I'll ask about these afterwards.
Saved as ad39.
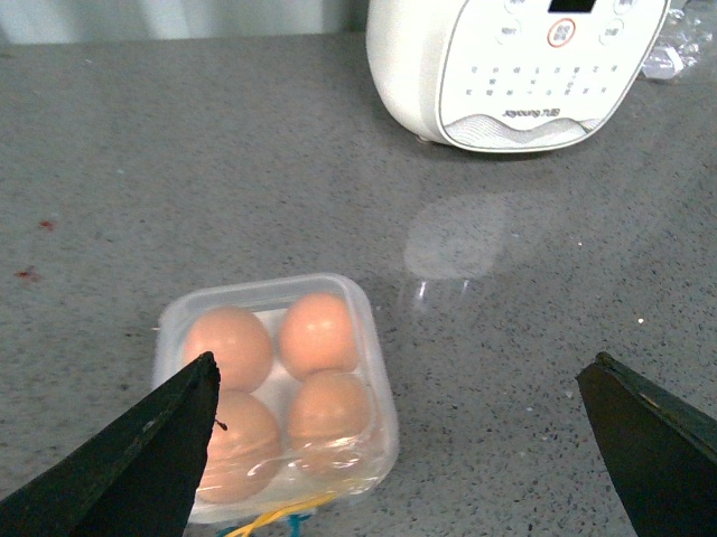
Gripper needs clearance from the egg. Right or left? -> right
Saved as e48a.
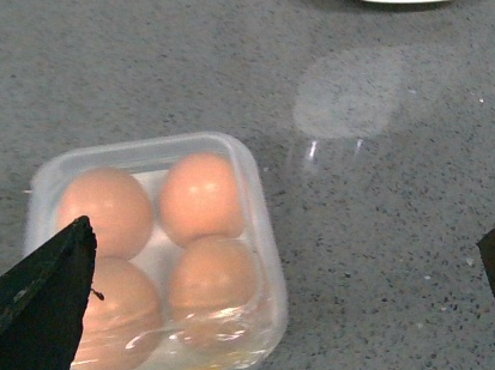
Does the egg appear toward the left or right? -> left
